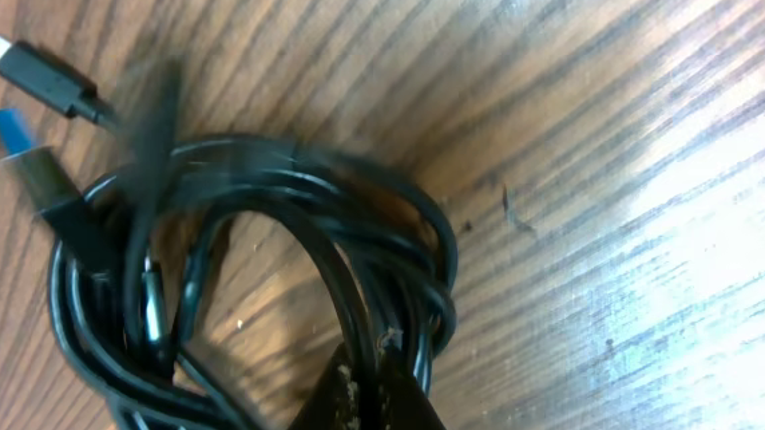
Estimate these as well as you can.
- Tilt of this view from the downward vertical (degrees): 24
